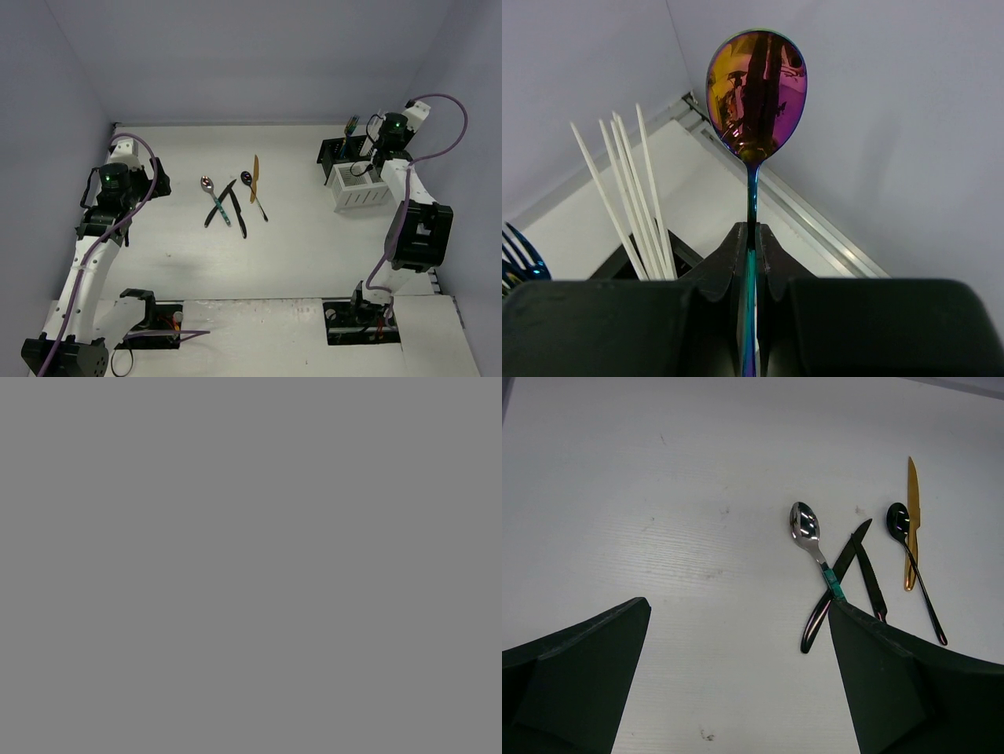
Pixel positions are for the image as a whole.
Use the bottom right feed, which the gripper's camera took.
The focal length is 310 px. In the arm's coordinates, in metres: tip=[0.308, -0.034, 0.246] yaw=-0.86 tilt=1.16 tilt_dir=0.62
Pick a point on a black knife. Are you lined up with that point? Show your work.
Black knife: at (847, 559)
Spot straight below the gripper: (707, 633)
Offset right in the image ≈ 0.185 m
Offset up in the image ≈ 0.100 m
Image right, in the arm's axes = (cos(yaw), sin(yaw)) = (cos(-0.86), sin(-0.86)) = (0.652, -0.758)
Image up, in the arm's axes = (-sin(yaw), cos(yaw)) = (0.758, 0.652)
Move = offset right × image right + offset up × image up = 0.185 × (0.652, -0.758) + 0.100 × (0.758, 0.652) = (0.196, -0.075) m
New position = tip + move = (0.308, -0.034) + (0.196, -0.075) = (0.504, -0.109) m
Distance to move = √(0.196² + (-0.075)²) = 0.210 m
Lined up (within 0.02 m)? 0.210 ≥ 0.02, so no
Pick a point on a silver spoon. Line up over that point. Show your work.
Silver spoon: at (804, 524)
Spot straight below the gripper: (707, 633)
Offset right in the image ≈ 0.117 m
Offset up in the image ≈ 0.138 m
Image right, in the arm's axes = (cos(yaw), sin(yaw)) = (cos(-0.86), sin(-0.86)) = (0.652, -0.758)
Image up, in the arm's axes = (-sin(yaw), cos(yaw)) = (0.758, 0.652)
Move = offset right × image right + offset up × image up = 0.117 × (0.652, -0.758) + 0.138 × (0.758, 0.652) = (0.181, 0.001) m
New position = tip + move = (0.308, -0.034) + (0.181, 0.001) = (0.489, -0.033) m
Distance to move = √(0.181² + 0.001²) = 0.181 m
Lined up already (within 0.02 m)? 0.181 ≥ 0.02, so no
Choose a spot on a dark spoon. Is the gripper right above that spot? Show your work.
Dark spoon: at (899, 518)
Spot straight below the gripper: (707, 633)
Offset right in the image ≈ 0.260 m
Offset up in the image ≈ 0.159 m
Image right, in the arm's axes = (cos(yaw), sin(yaw)) = (cos(-0.86), sin(-0.86)) = (0.652, -0.758)
Image up, in the arm's axes = (-sin(yaw), cos(yaw)) = (0.758, 0.652)
Move = offset right × image right + offset up × image up = 0.260 × (0.652, -0.758) + 0.159 × (0.758, 0.652) = (0.290, -0.093) m
New position = tip + move = (0.308, -0.034) + (0.290, -0.093) = (0.598, -0.127) m
Distance to move = √(0.290² + (-0.093)²) = 0.305 m
Lined up (within 0.02 m)? 0.305 ≥ 0.02, so no
